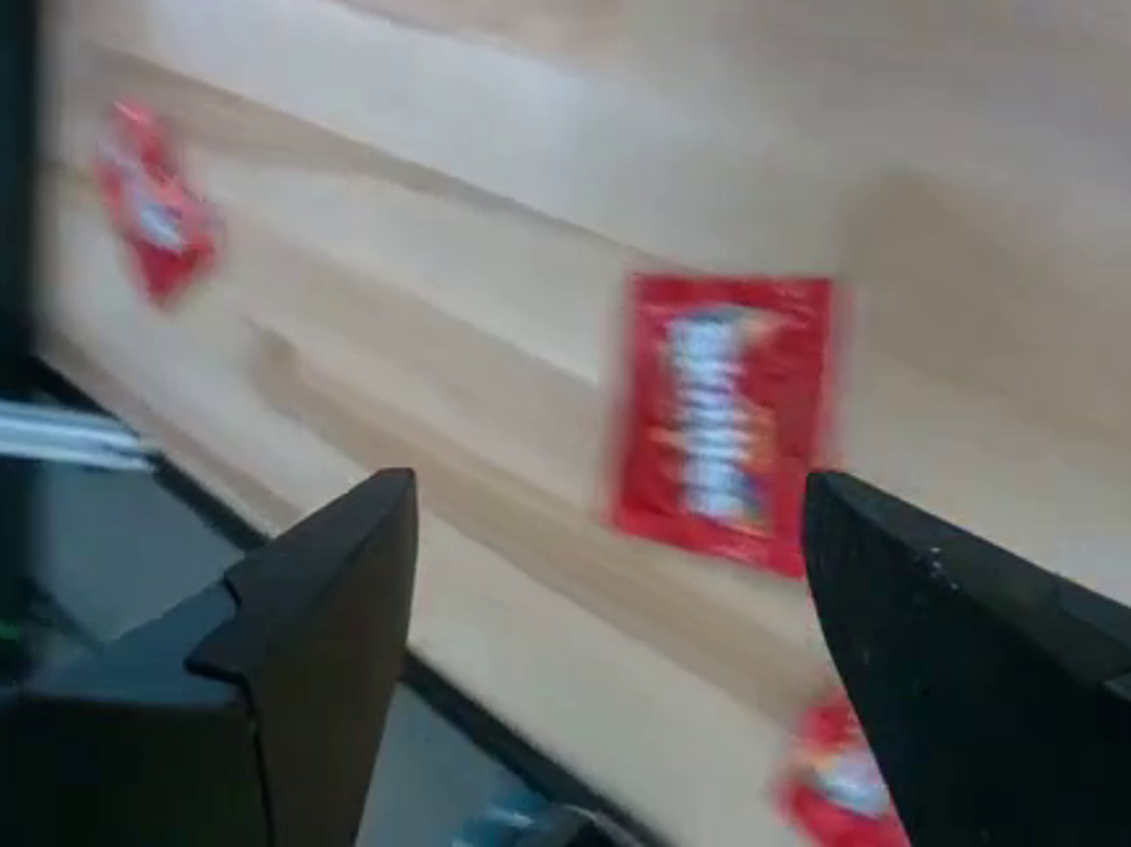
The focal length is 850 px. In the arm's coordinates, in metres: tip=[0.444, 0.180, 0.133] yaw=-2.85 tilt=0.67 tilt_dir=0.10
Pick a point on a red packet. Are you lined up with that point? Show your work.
Red packet: at (731, 336)
Where the gripper would land if it went straight down: (923, 346)
Gap right in the image ≈ -0.049 m
Gap up in the image ≈ -0.002 m
Image right, in the arm's axes = (cos(yaw), sin(yaw)) = (cos(-2.85), sin(-2.85)) = (-0.958, -0.287)
Image up, in the arm's axes = (-sin(yaw), cos(yaw)) = (0.287, -0.958)
Move = gap right × image right + gap up × image up = -0.049 × (-0.958, -0.287) + (-0.002) × (0.287, -0.958) = (0.046, 0.016) m
Goal = tip + move = (0.444, 0.180) + (0.046, 0.016) = (0.490, 0.196) m
Distance to move = √(0.046² + 0.016²) = 0.049 m
Lined up (within 0.02 m)? 0.049 ≥ 0.02, so no
